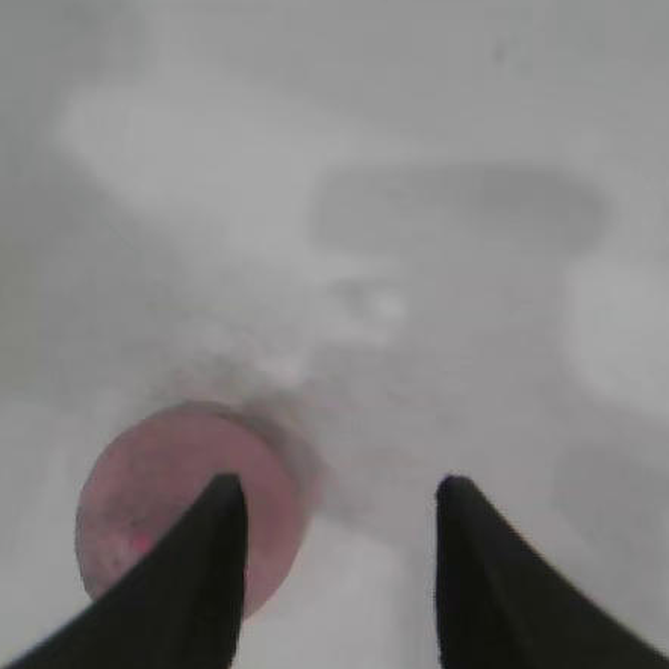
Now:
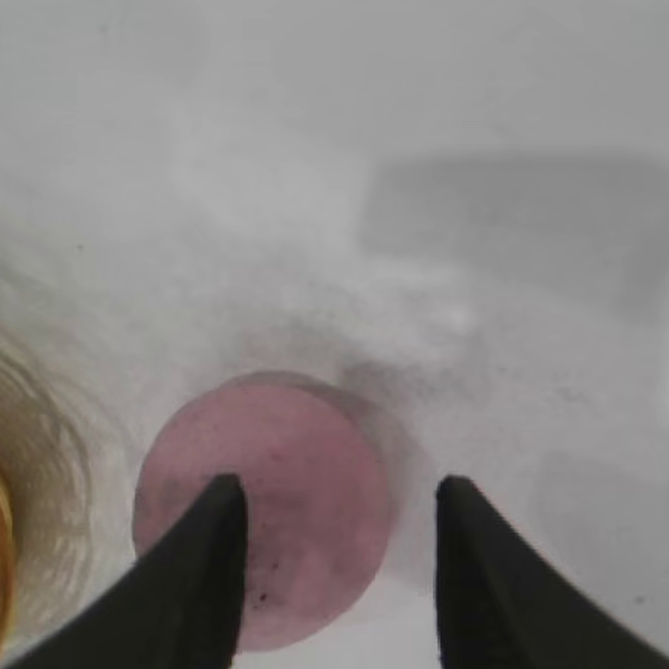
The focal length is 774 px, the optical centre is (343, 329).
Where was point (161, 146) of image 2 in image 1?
[91, 195]
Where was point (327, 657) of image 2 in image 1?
[244, 651]
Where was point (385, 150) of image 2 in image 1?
[293, 205]
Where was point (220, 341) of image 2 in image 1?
[146, 371]
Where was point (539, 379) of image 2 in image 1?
[425, 403]
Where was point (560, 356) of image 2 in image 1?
[443, 383]
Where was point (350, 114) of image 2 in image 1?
[262, 172]
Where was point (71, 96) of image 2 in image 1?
[6, 148]
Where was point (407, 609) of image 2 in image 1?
[315, 605]
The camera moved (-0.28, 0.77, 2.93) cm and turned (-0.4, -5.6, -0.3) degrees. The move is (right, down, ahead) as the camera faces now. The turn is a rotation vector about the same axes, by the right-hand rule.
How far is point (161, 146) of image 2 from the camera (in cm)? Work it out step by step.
In image 1: (91, 195)
Lens distortion: small
With the camera's turn undone = (91, 195) rotated by (0.4, 5.6, 0.3) degrees = (173, 192)
Parallax in y = 192 - 146 = 46 px
Pixels from centre = 192 - 329 = -137 px
Depth = (focal length * move down - pixels from centre * move ahead) / parallax = (774 * 0.77 - (-137) * 2.93) / 46 = (595.98 - (-401.41)) / 46 = 997.39 / 46 = 21.7 cm
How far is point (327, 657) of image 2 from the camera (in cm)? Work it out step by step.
In image 1: (244, 651)
Lens distortion: small
With the camera's turn undone = (244, 651) rotated by (0.4, 5.6, 0.3) degrees = (319, 642)
Parallax in y = 642 - 657 = -15 px
Pixels from centre = 642 - 329 = 313 px
Depth = (focal length * move down - pixels from centre * move ahead) / parallax = (774 * 0.77 - 313 * 2.93) / (-15) = (595.98 - 917.09) / (-15) = -321.11 / (-15) = 21.4 cm
